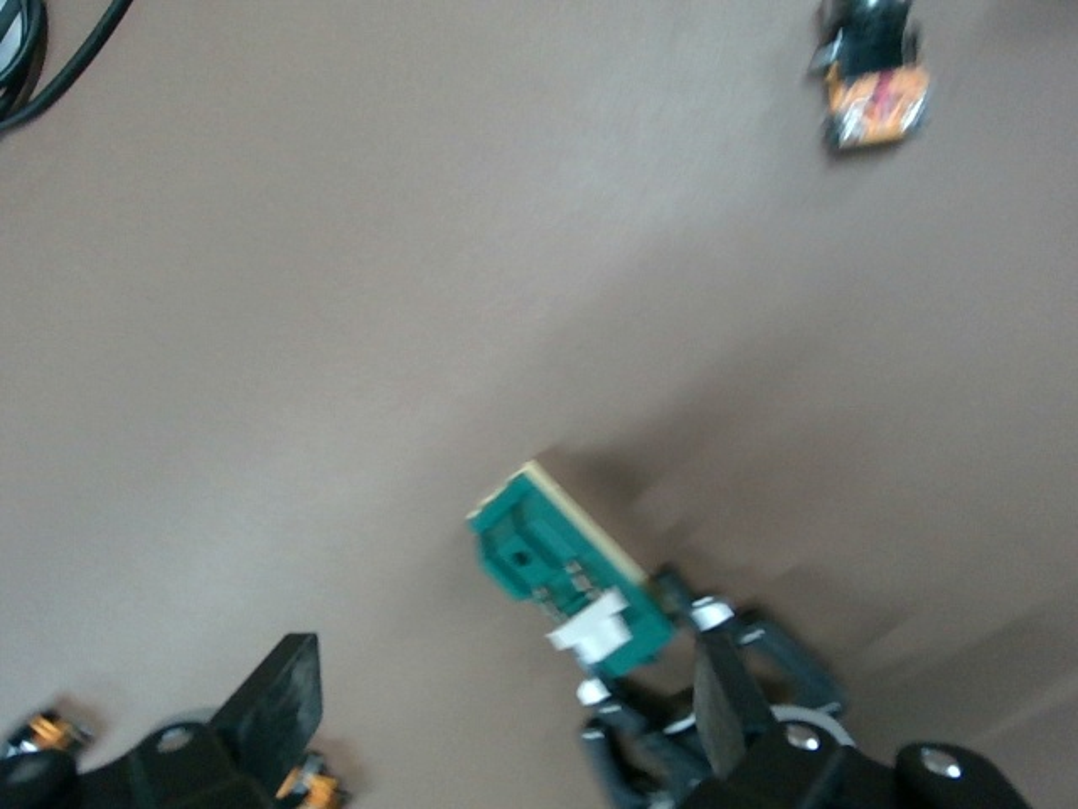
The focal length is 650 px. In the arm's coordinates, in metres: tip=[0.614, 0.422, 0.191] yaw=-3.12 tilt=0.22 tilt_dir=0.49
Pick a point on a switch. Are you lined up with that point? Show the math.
Switch: pixel (556, 573)
Going straight down, the gripper lands at: (591, 441)
Gap right in the picture ≈ -0.013 m
Gap up in the picture ≈ -0.061 m
Picture right, in the arm's axes = (cos(yaw), sin(yaw)) = (cos(-3.12), sin(-3.12)) = (-1.000, -0.022)
Picture up, in the arm's axes = (-sin(yaw), cos(yaw)) = (0.022, -1.000)
Move = gap right × picture right + gap up × picture up = -0.013 × (-1.000, -0.022) + (-0.061) × (0.022, -1.000) = (0.012, 0.061) m
New position = tip + move = (0.614, 0.422) + (0.012, 0.061) = (0.626, 0.483) m
Length of the move = √(0.012² + 0.061²) = 0.062 m
Lined up (within 0.02 m)? 0.062 ≥ 0.02, so no
